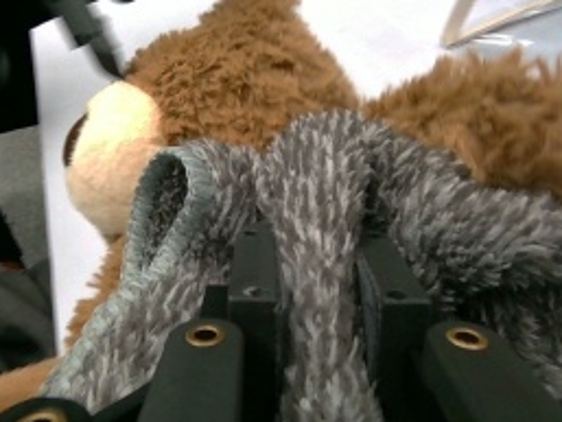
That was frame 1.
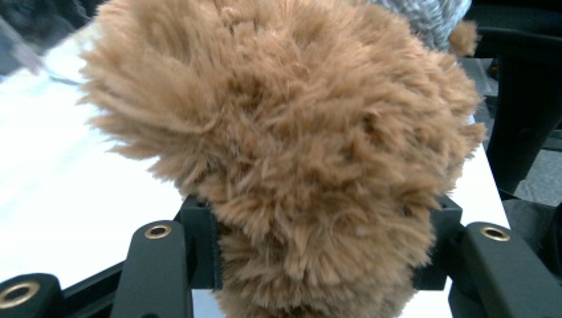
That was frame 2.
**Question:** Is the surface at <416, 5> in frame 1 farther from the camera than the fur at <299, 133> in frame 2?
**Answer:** Yes

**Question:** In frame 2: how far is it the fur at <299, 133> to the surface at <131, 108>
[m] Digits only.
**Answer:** 0.044

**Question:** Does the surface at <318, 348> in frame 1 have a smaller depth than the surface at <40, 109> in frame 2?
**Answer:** Yes

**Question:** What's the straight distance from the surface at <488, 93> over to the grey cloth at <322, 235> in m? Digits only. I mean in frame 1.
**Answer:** 0.058

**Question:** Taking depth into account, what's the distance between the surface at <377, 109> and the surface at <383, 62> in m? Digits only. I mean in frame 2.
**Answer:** 0.015

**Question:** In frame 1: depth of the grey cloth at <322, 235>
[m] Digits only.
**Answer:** 0.094

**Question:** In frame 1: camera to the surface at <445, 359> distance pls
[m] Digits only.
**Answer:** 0.064

